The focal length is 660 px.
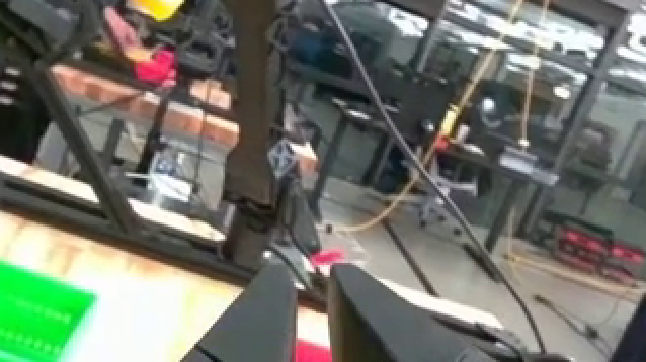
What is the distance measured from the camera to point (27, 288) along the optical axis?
45.0cm

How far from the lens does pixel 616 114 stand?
4.145 metres

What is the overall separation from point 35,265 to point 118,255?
0.111m

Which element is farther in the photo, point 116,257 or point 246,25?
point 116,257

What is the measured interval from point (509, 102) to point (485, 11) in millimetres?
564

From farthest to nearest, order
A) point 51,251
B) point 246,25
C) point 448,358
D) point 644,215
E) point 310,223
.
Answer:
1. point 644,215
2. point 310,223
3. point 51,251
4. point 246,25
5. point 448,358

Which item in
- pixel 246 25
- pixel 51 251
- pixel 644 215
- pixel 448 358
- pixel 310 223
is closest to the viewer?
pixel 448 358

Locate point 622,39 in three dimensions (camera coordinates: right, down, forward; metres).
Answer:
(1.717, -0.817, 4.000)

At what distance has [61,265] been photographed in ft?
2.162

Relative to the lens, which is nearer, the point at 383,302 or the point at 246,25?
the point at 383,302

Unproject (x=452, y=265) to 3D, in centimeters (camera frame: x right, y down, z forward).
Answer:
(81.5, 54.6, 432.2)

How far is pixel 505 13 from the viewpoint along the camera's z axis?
383.7 cm

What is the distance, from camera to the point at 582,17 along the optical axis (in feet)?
12.772

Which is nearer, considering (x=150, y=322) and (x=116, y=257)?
(x=150, y=322)

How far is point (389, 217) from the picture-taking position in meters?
4.858

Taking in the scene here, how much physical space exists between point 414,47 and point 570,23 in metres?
0.891

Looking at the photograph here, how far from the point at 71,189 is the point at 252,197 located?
28.9cm

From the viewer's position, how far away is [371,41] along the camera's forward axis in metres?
3.833

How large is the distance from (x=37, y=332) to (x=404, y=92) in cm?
358.7

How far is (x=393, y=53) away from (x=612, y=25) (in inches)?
48.79

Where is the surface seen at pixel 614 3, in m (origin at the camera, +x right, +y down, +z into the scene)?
(1.614, -0.993, 3.863)

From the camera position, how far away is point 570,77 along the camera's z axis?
13.157 feet

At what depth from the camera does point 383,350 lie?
0.250 feet
